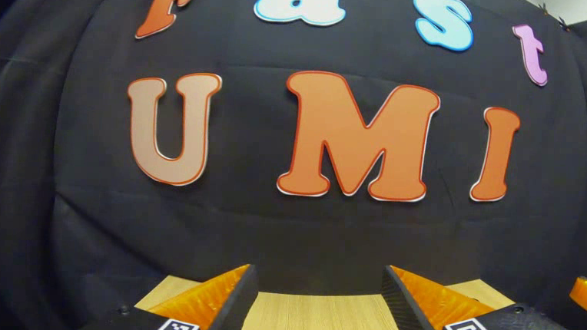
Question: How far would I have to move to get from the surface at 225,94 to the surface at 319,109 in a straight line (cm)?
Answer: About 20.6 cm apart.

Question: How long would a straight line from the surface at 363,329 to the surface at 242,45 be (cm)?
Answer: It's about 80.0 cm.

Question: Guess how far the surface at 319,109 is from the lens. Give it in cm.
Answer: It's 48.5 cm away.

